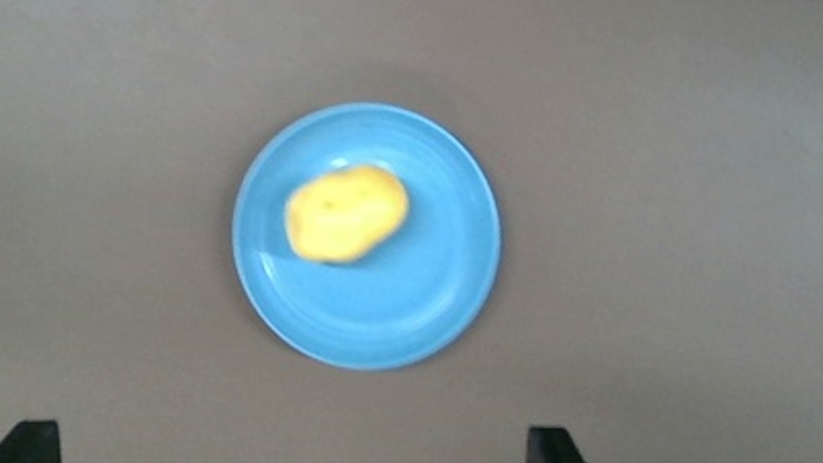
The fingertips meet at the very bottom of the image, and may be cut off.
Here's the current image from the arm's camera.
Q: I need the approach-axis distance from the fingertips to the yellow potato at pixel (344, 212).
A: 40.2 cm.
